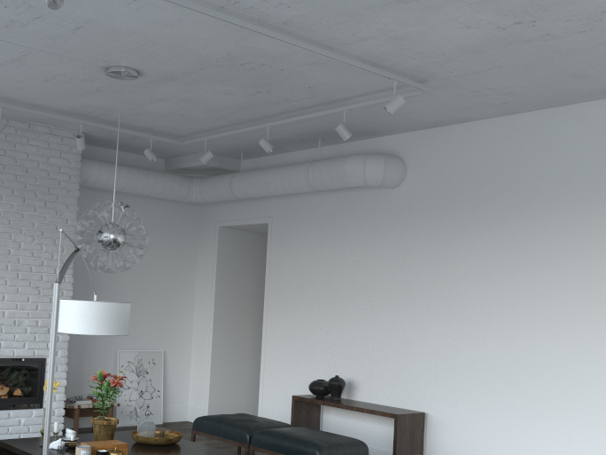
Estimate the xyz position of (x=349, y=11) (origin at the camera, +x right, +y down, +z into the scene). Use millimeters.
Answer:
(268, -1251, 4656)

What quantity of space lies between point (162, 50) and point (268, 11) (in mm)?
1096

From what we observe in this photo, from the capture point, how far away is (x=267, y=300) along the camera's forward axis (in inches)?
349

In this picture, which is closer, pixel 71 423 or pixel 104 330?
pixel 104 330

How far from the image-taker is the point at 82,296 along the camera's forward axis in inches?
347

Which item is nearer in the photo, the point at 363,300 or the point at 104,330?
the point at 104,330

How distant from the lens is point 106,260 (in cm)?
577

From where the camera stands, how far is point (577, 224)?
6265 mm

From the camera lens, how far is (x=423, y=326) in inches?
285

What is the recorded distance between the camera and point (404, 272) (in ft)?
24.5

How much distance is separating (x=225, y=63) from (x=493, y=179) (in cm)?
260

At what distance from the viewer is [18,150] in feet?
25.5

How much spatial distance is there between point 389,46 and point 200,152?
14.0 ft

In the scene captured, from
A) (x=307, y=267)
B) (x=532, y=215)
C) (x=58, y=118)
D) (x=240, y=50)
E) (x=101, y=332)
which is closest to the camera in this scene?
(x=101, y=332)

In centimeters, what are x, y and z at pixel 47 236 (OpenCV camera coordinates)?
(-262, 9, 794)

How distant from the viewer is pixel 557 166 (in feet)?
21.1

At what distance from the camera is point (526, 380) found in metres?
6.41

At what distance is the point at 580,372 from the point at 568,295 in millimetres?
602

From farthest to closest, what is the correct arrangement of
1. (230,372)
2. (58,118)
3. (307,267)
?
(230,372)
(307,267)
(58,118)

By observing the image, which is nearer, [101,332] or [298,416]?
[101,332]

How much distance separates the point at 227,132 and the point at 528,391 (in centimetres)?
367

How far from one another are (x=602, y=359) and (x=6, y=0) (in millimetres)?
4837

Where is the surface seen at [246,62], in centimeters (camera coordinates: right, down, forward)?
(-41, -118, 568)
